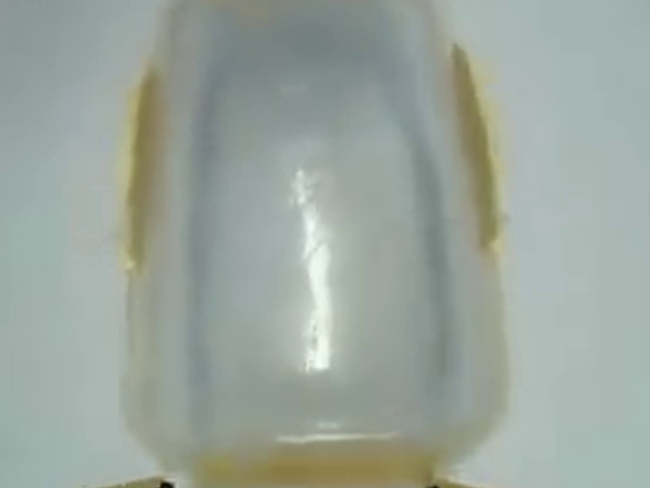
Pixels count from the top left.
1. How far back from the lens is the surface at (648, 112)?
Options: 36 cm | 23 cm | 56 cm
23 cm
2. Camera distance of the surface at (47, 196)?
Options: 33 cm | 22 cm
22 cm
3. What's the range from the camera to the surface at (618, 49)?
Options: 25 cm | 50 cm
25 cm
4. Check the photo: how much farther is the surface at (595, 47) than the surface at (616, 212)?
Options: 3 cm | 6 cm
3 cm
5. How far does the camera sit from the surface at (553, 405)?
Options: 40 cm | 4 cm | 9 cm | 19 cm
19 cm
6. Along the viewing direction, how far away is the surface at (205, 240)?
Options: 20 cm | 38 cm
20 cm
